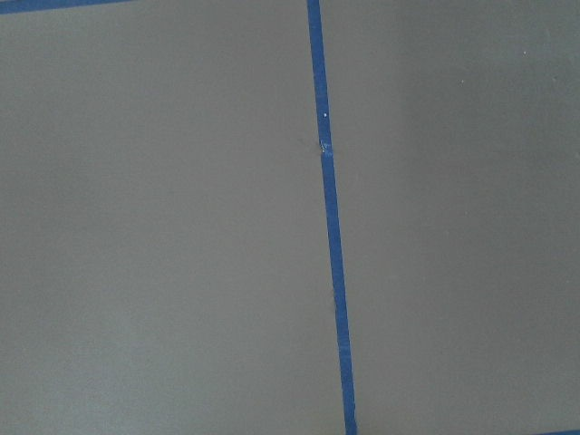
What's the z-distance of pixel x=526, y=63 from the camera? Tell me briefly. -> Measured from the camera, pixel x=526, y=63 is 0.341 meters away.
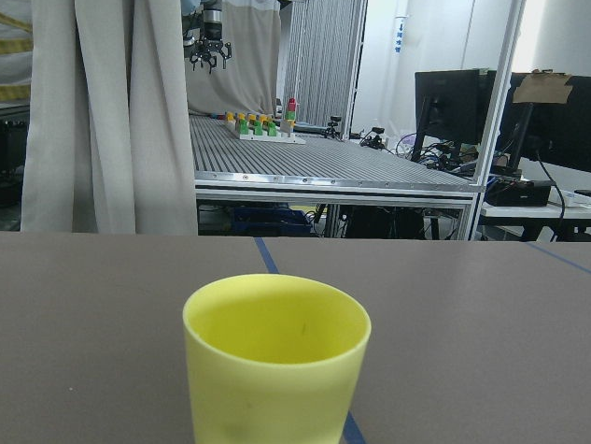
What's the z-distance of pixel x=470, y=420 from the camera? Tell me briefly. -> Measured from the camera, pixel x=470, y=420 is 0.256 meters away.
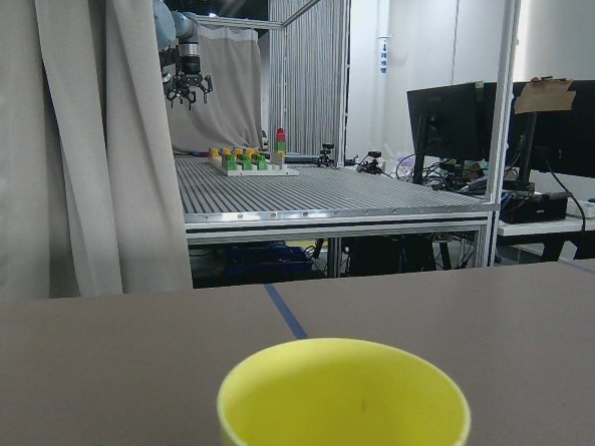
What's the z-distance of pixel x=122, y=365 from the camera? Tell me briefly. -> Measured from the camera, pixel x=122, y=365 is 0.340 meters away.
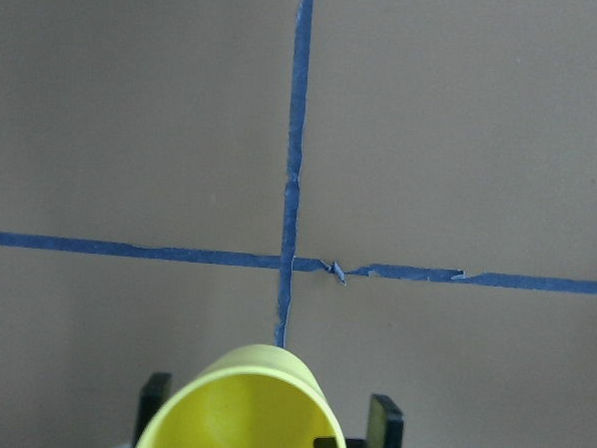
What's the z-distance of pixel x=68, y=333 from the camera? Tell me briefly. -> Measured from the camera, pixel x=68, y=333 is 0.343 meters away.
